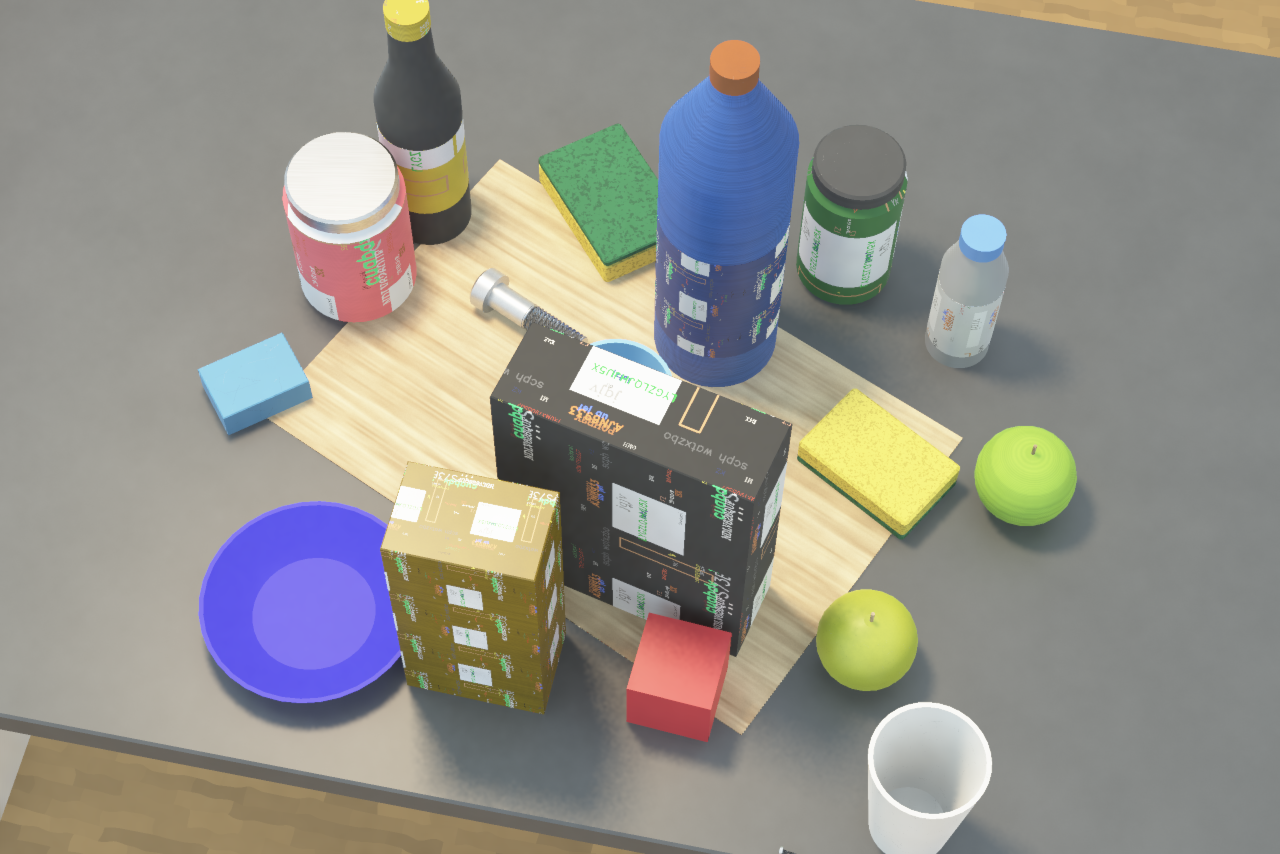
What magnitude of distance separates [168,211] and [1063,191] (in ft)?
2.19

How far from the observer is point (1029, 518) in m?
1.51

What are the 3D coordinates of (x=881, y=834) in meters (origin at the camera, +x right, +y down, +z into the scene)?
(0.150, 0.254, 1.403)

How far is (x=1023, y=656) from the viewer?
4.918ft

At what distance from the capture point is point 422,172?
5.174 ft

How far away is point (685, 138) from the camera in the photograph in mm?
1391

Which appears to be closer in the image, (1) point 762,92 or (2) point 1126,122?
(1) point 762,92

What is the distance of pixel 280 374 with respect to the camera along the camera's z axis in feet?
5.16

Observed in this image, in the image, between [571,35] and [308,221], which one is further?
[571,35]

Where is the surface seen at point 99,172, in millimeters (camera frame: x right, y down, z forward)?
(-404, -190, 1686)

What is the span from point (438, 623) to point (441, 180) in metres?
0.36

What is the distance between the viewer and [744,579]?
4.565 ft

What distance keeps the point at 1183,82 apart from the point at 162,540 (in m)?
0.84

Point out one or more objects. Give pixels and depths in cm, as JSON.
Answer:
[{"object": "jar", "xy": [349, 226], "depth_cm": 151.7}, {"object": "sponge", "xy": [878, 463], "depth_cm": 154.1}]

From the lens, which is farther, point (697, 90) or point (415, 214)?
point (415, 214)

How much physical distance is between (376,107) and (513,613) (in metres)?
0.40

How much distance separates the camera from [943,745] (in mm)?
1393

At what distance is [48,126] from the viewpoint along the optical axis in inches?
67.20
